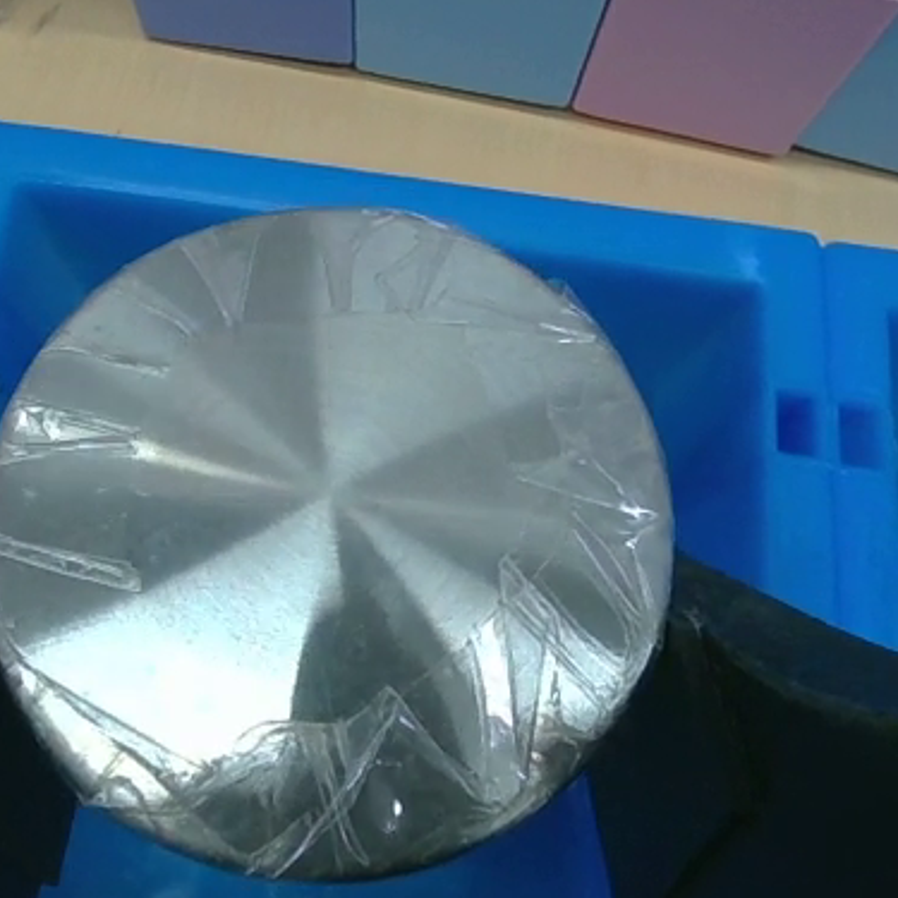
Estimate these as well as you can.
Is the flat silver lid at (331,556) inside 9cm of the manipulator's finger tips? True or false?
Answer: true
